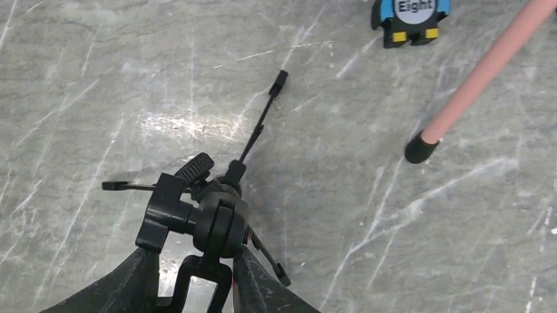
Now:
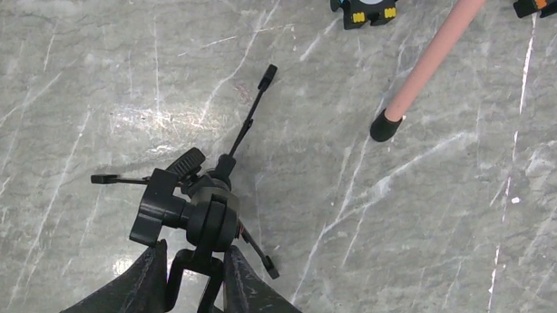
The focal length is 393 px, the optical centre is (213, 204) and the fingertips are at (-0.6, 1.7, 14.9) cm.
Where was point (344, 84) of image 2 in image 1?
[380, 104]
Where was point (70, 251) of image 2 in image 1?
[95, 256]
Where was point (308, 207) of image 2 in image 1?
[337, 225]
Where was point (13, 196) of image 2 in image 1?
[43, 198]
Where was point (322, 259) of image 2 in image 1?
[348, 279]
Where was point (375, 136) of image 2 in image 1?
[409, 157]
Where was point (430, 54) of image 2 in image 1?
[474, 78]
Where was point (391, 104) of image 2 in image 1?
[429, 126]
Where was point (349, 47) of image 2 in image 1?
[387, 66]
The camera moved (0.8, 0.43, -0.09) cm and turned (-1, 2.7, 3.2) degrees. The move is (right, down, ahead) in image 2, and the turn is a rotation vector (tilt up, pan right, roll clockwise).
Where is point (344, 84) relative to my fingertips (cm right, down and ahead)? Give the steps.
Match in image 1: (380, 104)
Lens distortion: small
With the camera's turn undone = (380, 104) rotated by (1, -2.7, -3.2) degrees = (353, 90)
Disparity in x = 353 - 344 = 9 px, too small to triangulate
Estimated depth ≈ 33.3 cm
Right of the camera = (x - centre x) × depth / focal length = (344 - 213) × 33.3 / 393 = 11.1 cm
Down from the camera = (y - centre y) × depth / focal length = (84 - 204) × 33.3 / 393 = -10.2 cm
From the fingertips = (right, down, depth) - fingertips = (11.1, -10.2, 33.3) - (-0.6, 1.7, 14.9) = (11.7, -11.9, 18.4) cm
Would closing now pinch that exact spot? no
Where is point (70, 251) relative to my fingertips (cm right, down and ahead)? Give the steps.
Match in image 1: (95, 256)
Lens distortion: small
With the camera's turn undone = (95, 256) rotated by (1, -2.7, -3.2) degrees = (78, 257)
Disparity in x = 78 - 70 = 8 px, too small to triangulate
Estimated depth ≈ 35.6 cm
Right of the camera ≈ -13.1 cm
Down from the camera ≈ 4.3 cm
From the fingertips = (right, down, depth) - fingertips = (-13.1, 4.3, 35.6) - (-0.6, 1.7, 14.9) = (-12.5, 2.6, 20.7) cm
Would closing now pinch that exact spot? no
